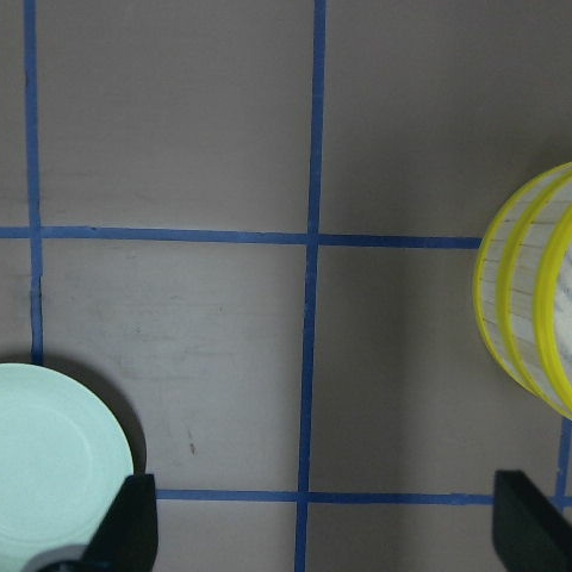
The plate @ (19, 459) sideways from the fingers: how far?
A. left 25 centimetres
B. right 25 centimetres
A
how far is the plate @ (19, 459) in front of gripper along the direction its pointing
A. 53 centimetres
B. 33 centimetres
B
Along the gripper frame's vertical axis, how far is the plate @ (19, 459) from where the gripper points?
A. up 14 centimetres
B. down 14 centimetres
B
